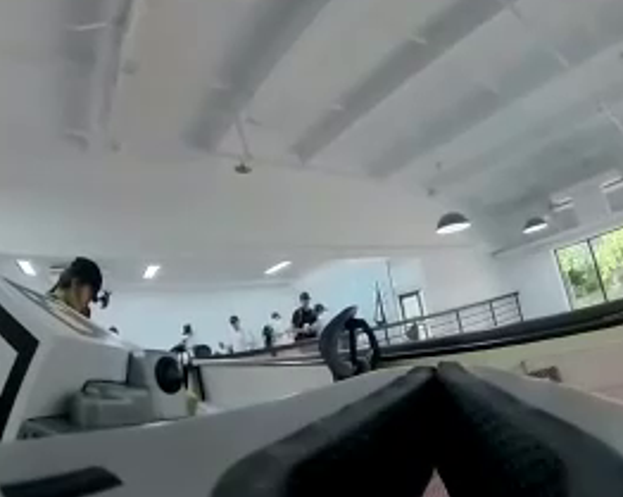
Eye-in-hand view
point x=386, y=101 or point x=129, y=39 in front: Point x=129, y=39.
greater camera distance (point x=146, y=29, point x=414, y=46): Point x=414, y=46.
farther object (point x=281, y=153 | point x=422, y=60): Point x=281, y=153.
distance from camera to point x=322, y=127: 4.52 metres.
